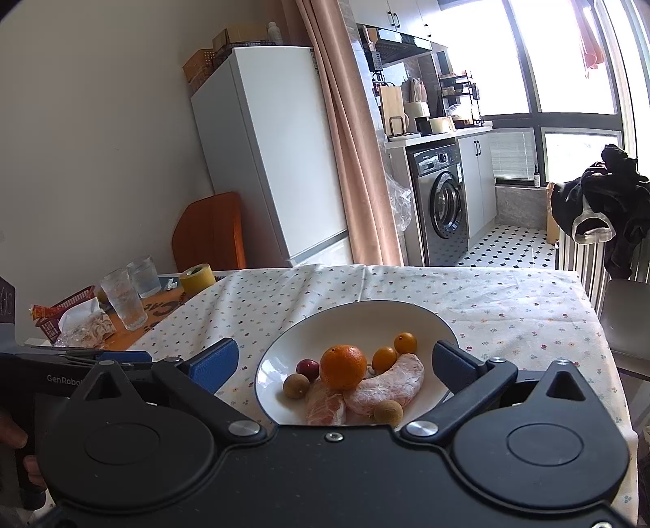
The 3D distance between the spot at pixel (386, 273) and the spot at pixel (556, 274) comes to 291 millimeters.
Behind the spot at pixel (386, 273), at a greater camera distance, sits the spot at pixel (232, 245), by 632 millimeters.
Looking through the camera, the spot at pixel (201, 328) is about 484 millimeters away.
